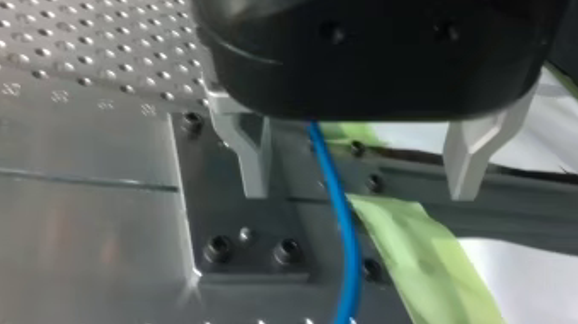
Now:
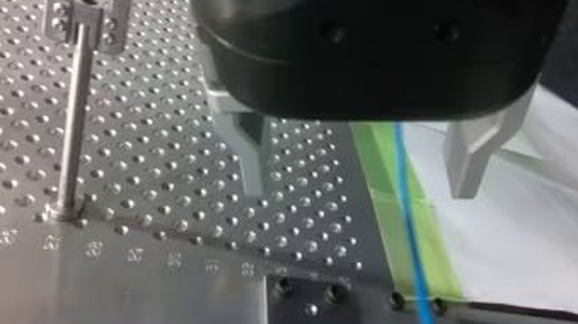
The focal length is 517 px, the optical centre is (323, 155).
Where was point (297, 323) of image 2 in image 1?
[210, 153]
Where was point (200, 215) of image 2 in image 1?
[89, 61]
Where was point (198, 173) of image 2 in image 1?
[84, 24]
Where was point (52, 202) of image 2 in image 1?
out of view
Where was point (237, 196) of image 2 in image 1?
[132, 48]
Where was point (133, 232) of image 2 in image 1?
[8, 70]
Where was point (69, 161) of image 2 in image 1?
out of view
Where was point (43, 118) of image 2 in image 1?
out of view
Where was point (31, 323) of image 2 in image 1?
out of view
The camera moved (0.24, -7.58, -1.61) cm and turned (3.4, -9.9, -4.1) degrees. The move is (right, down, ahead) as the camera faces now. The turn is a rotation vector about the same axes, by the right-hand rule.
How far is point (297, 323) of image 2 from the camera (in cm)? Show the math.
In image 1: (210, 153)
Lens distortion: small
Without the rotation = (210, 153) rotated by (-3.4, 9.9, 4.1) degrees = (300, 179)
Disparity in y = 179 - 323 = -144 px
Pixels from centre = 179 - 155 = 24 px
Depth = (focal length × move down - pixels from centre × move ahead) / disparity = (517 × (-7.58) - 24 × (-1.61)) / (-144) = (-3918.86 - (-38.64)) / (-144) = -3880.22 / (-144) = 26.9 cm
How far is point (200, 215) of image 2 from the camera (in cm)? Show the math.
In image 1: (89, 61)
Lens distortion: small
Without the rotation = (89, 61) rotated by (-3.4, 9.9, 4.1) degrees = (197, 85)
Disparity in y = 85 - 215 = -130 px
Pixels from centre = 85 - 155 = -70 px
Depth = (focal length × move down - pixels from centre × move ahead) / disparity = (517 × (-7.58) - (-70) × (-1.61)) / (-130) = (-3918.86 - 112.7) / (-130) = -4031.56 / (-130) = 31.0 cm
